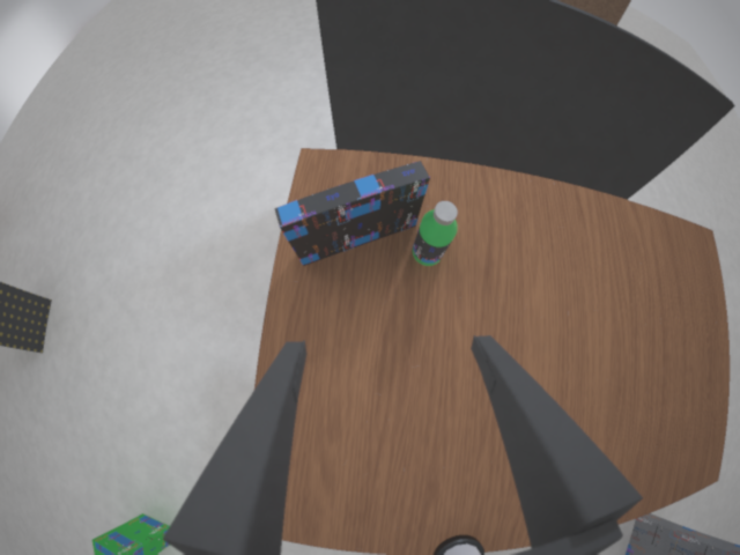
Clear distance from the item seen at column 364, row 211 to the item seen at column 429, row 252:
0.9 in
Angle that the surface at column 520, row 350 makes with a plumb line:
90°
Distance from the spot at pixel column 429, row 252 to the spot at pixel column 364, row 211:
4.8 in
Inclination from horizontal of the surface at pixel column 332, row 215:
89°
